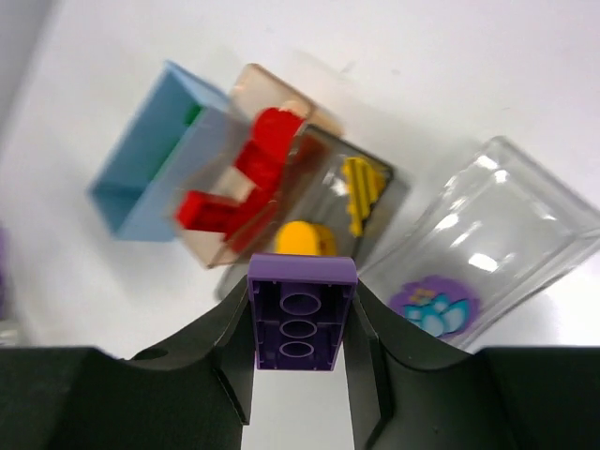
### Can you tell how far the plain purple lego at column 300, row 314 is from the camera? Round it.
Somewhere near 5 inches.

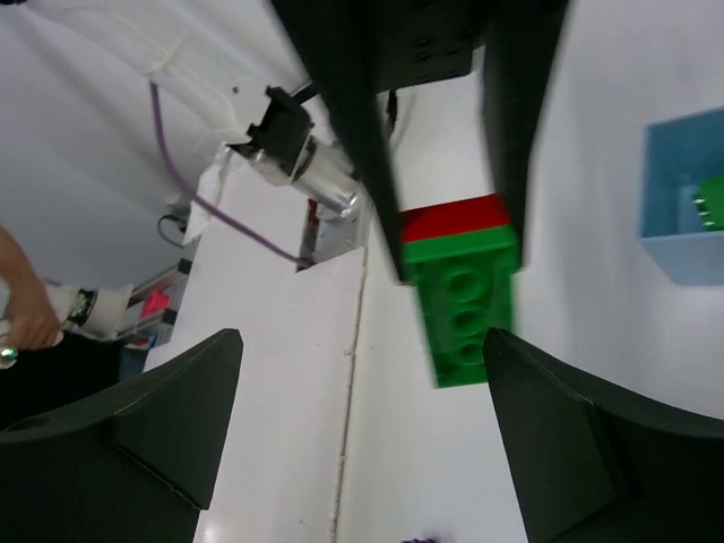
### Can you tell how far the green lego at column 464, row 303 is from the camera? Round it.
Somewhere near 6 inches.

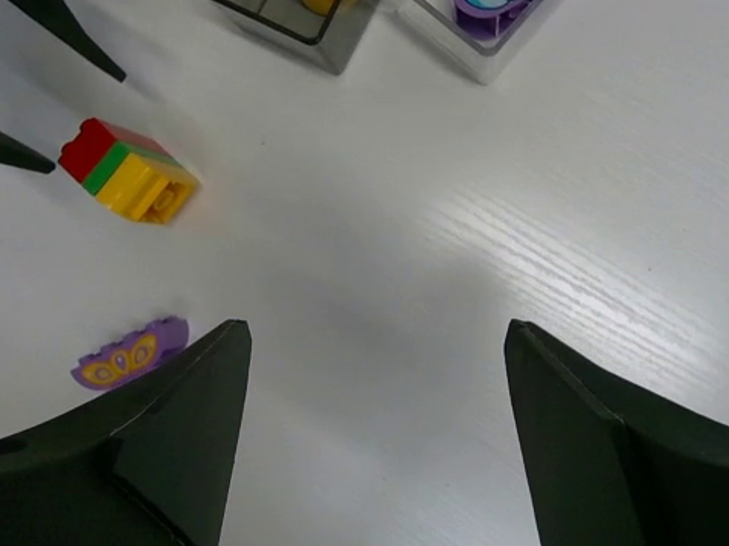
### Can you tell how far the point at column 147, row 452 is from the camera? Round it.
Somewhere near 3 inches.

